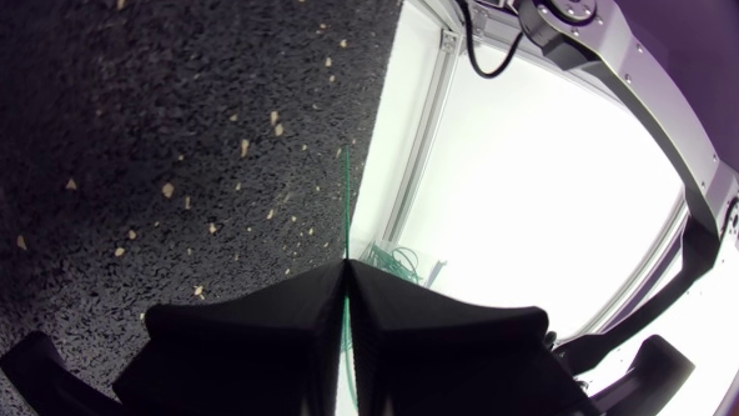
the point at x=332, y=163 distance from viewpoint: 0.20 m
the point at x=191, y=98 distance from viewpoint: 0.07 m
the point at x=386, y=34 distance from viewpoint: 0.19 m
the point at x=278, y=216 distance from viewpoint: 0.16 m
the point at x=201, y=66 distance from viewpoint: 0.07 m
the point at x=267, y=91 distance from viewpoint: 0.11 m
